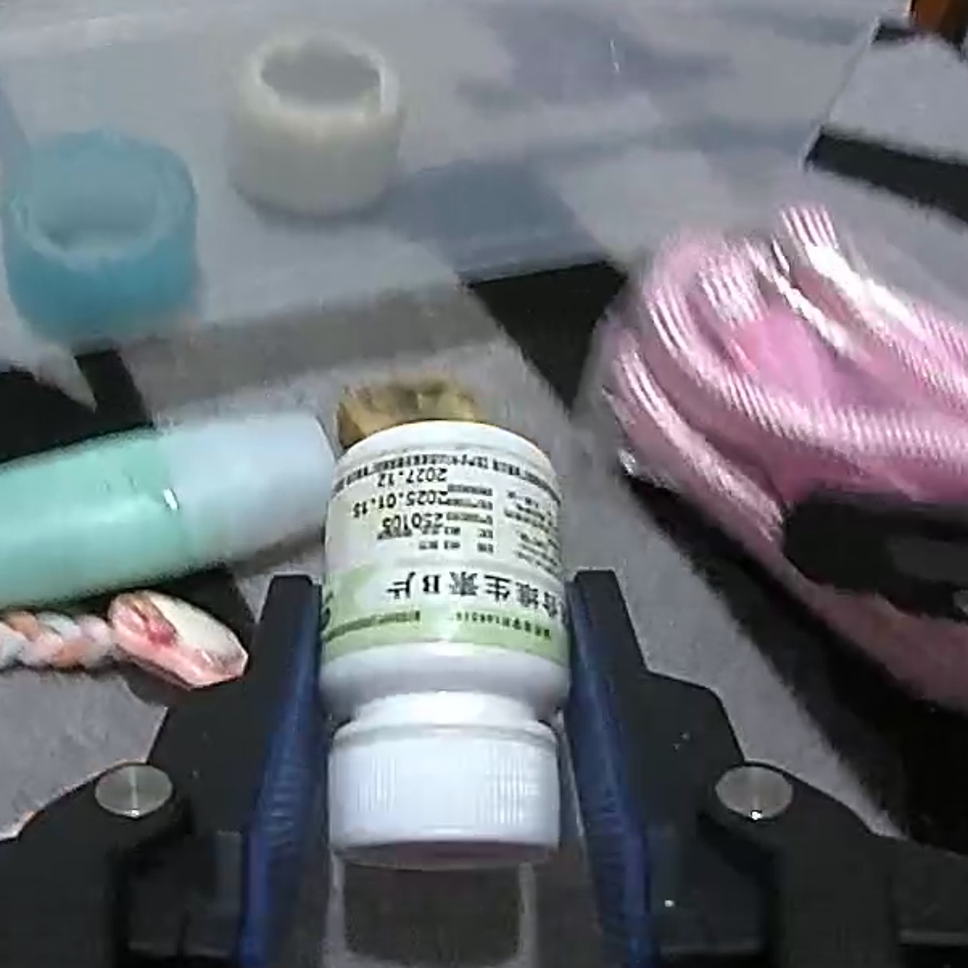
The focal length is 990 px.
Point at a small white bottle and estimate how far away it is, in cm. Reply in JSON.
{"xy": [443, 540], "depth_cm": 10.7}
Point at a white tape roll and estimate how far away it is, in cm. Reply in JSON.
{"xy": [318, 103], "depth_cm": 15.6}
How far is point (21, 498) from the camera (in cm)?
14.4
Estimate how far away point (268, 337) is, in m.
0.19
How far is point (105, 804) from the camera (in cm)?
7.4
